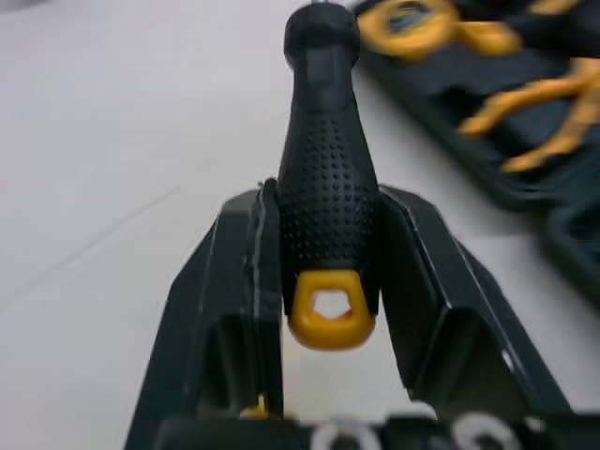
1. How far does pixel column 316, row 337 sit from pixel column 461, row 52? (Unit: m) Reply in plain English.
Pixel column 461, row 52 and pixel column 316, row 337 are 0.265m apart.
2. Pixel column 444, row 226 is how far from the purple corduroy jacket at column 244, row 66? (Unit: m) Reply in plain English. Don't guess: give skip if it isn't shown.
skip
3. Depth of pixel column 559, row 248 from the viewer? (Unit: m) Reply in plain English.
The distance between the camera and pixel column 559, row 248 comes out to 0.193m.
